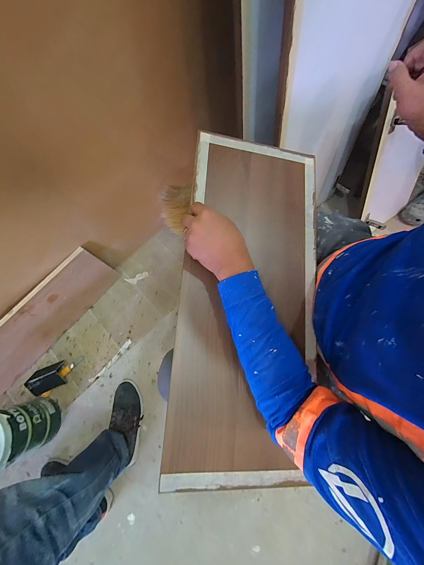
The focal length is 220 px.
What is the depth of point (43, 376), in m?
0.753
